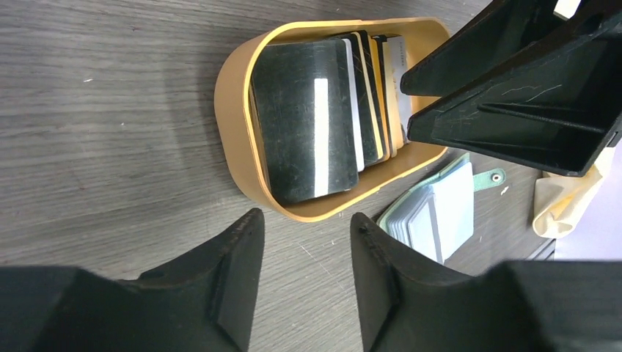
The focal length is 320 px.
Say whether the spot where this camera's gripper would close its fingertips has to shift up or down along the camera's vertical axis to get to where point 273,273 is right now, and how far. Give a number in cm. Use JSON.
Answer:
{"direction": "down", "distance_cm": 4.7}

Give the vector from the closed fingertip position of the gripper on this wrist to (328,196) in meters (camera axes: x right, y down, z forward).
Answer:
(0.013, -0.006, 0.044)

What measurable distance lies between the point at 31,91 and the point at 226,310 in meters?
0.120

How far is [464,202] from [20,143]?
360mm

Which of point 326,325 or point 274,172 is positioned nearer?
point 274,172

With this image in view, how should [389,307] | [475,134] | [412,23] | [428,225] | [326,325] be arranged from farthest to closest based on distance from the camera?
[428,225] → [326,325] → [412,23] → [475,134] → [389,307]

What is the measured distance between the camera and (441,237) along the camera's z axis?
0.324 metres

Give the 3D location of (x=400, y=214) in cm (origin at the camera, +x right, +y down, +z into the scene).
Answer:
(7.9, 3.2, 27.7)

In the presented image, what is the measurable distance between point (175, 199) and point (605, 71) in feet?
0.671

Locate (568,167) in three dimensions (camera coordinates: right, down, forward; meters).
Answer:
(0.122, -0.005, 0.148)

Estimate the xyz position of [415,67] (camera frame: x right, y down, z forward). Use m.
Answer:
(0.067, -0.072, 0.203)

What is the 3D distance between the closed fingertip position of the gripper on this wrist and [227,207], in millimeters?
59

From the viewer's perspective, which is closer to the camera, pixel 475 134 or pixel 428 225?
pixel 475 134

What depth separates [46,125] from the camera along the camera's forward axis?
129 millimetres

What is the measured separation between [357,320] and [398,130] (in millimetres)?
167

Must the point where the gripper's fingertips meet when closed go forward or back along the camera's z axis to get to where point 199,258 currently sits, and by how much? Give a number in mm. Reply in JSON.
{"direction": "back", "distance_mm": 63}

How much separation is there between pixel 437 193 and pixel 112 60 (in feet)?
0.920

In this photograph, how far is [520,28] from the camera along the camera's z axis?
0.587 ft

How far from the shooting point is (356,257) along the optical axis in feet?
0.393

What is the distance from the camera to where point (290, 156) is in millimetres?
177

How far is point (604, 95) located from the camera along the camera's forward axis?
133mm

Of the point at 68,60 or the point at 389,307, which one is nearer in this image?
the point at 389,307

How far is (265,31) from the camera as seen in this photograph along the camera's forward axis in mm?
185

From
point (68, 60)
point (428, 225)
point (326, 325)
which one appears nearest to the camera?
point (68, 60)

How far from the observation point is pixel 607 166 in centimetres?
50.2

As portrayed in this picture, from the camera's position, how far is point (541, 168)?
155 mm

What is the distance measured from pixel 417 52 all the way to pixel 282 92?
143 mm
